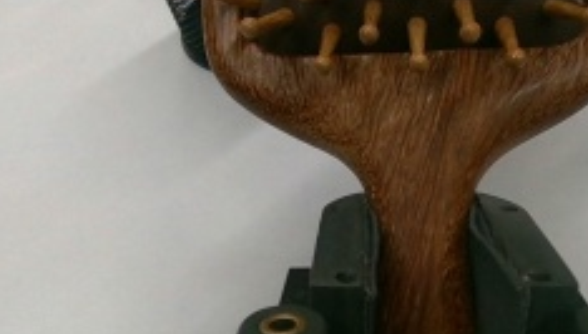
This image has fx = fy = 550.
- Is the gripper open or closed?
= Closed around a handle
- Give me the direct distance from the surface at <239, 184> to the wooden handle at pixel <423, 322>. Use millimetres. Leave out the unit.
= 135
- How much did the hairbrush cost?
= The photo doesn't show a price, so I can't tell what it cost.
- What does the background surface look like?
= It is a plain, pale grey or white surface with soft shadows on it.
